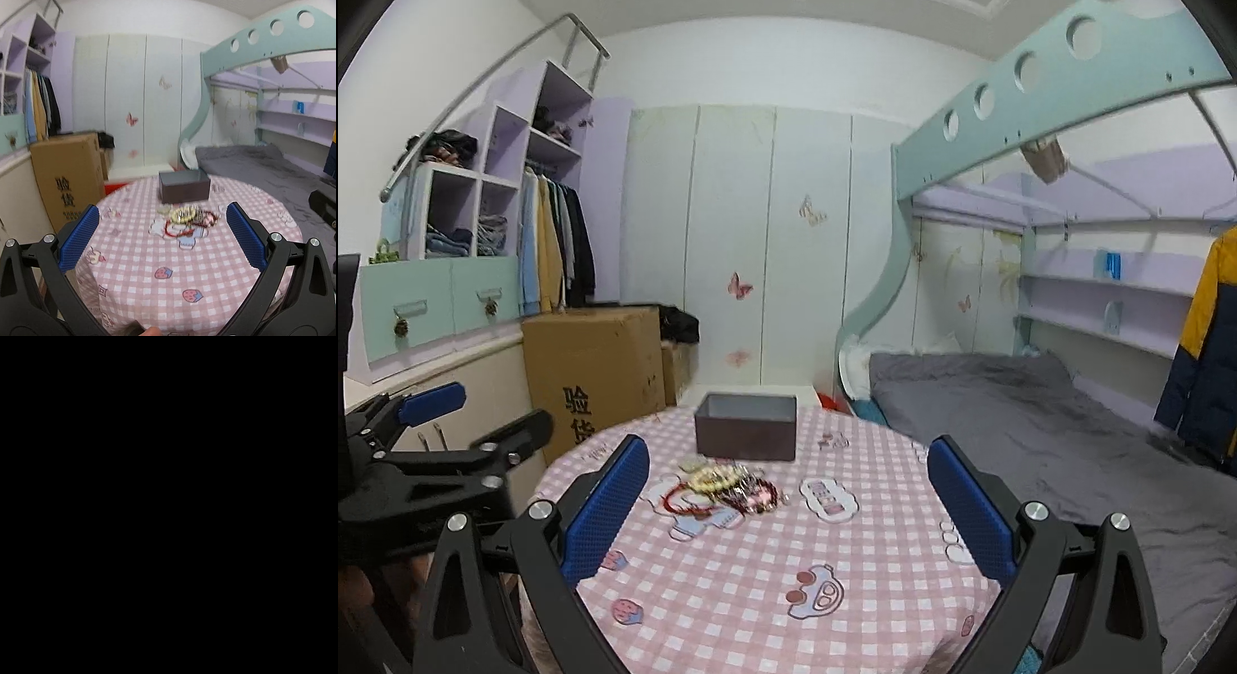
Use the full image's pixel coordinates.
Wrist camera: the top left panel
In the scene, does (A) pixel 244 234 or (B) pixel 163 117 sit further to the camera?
(B) pixel 163 117

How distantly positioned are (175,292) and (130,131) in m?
1.521

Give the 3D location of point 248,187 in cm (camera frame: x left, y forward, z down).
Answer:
(-29.6, 53.4, 7.4)

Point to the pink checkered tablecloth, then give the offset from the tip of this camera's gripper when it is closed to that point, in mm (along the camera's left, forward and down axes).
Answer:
(162, 284), offset (4, 78, 163)

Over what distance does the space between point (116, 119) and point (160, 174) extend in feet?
3.939

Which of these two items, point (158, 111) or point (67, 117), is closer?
point (67, 117)

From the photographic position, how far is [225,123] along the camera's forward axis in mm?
1778

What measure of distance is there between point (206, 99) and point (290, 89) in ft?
3.459

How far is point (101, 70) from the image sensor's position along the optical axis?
1.261 m

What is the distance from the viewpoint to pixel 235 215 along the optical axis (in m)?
0.097

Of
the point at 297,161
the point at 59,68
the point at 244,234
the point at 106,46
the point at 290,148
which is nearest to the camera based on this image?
the point at 244,234

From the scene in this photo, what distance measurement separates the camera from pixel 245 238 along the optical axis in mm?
81

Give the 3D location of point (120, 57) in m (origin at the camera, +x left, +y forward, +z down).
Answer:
(0.476, 1.261, -1.093)

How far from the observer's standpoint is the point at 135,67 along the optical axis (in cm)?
134.2

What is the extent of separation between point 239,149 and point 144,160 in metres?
1.001

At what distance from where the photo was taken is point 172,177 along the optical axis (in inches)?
20.36

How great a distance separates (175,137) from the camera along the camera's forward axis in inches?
66.67

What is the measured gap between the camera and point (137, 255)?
271mm
